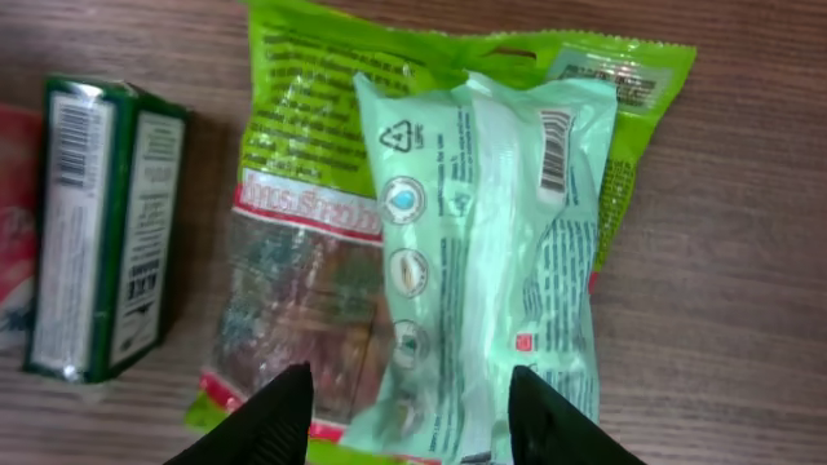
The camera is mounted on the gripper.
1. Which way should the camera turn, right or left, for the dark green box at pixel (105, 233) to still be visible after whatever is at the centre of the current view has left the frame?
Left
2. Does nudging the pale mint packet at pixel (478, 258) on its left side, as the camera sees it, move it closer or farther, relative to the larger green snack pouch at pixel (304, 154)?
Farther
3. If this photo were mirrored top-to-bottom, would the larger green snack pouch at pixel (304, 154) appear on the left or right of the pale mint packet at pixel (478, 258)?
Left
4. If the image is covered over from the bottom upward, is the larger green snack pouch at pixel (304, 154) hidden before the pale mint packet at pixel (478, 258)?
No
